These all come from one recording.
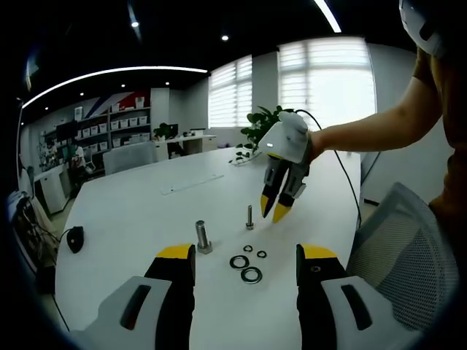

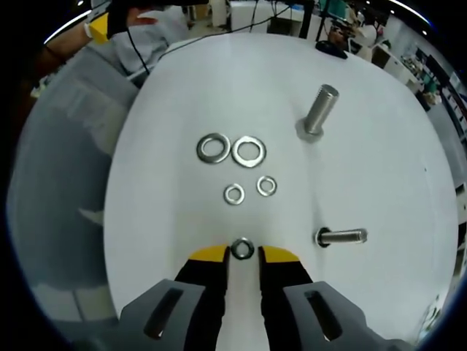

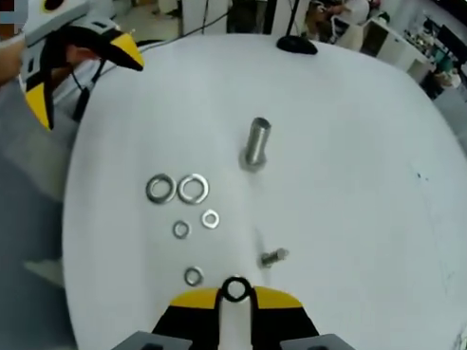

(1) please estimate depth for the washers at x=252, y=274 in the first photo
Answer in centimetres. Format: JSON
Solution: {"value_cm": 22.4}
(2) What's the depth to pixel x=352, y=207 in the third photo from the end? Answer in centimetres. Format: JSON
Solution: {"value_cm": 41.3}
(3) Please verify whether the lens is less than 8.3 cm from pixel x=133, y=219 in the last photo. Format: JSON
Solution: {"value": false}
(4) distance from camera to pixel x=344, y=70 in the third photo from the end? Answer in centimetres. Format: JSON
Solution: {"value_cm": 151.4}
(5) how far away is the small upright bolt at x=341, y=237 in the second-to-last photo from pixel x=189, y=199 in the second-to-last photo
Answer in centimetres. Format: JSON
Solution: {"value_cm": 12.9}
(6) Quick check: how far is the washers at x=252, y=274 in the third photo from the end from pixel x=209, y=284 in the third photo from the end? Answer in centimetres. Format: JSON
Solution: {"value_cm": 7.4}
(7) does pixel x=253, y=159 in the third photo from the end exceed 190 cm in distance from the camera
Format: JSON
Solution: {"value": false}
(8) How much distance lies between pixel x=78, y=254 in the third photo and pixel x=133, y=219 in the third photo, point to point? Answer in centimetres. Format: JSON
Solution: {"value_cm": 8.5}
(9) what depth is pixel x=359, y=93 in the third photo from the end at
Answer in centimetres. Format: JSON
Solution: {"value_cm": 149.1}
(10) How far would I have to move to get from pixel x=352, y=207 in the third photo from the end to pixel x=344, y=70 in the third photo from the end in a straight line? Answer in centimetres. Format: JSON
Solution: {"value_cm": 241.6}
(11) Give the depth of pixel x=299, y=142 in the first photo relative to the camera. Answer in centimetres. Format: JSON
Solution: {"value_cm": 21.4}
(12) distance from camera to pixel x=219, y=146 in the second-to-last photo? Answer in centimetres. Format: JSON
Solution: {"value_cm": 15.5}
